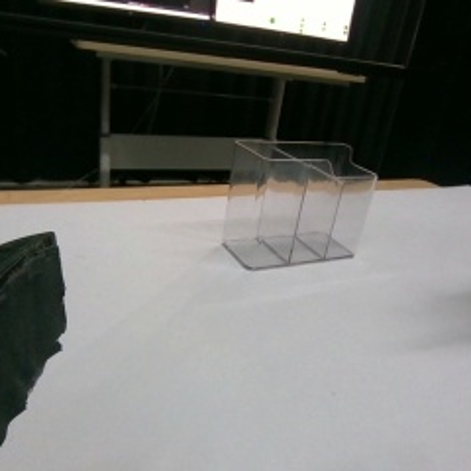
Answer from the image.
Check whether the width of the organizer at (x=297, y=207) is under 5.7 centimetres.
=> no
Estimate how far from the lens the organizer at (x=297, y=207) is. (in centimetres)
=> ~37.0 centimetres
